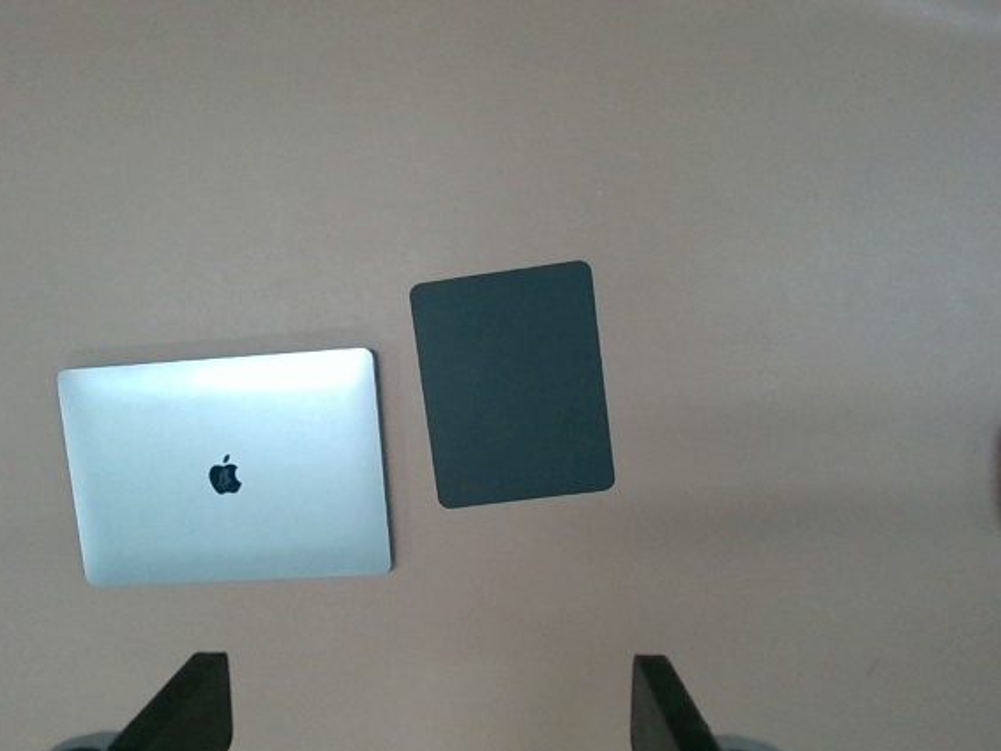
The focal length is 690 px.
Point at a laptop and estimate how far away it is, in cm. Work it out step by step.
Position in the image: (223, 469)
Edge pixels: (72, 482), (382, 460)
Size in pixels = √((382 - 72)² + (482 - 460)²) = 311 px
True size ≈ 30.6 cm
Distance = focal length · true size / size in pixels = 690 · 30.6 / 311 = 67.9 cm
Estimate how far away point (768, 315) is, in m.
0.606
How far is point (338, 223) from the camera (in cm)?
61.8
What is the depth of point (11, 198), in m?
0.632
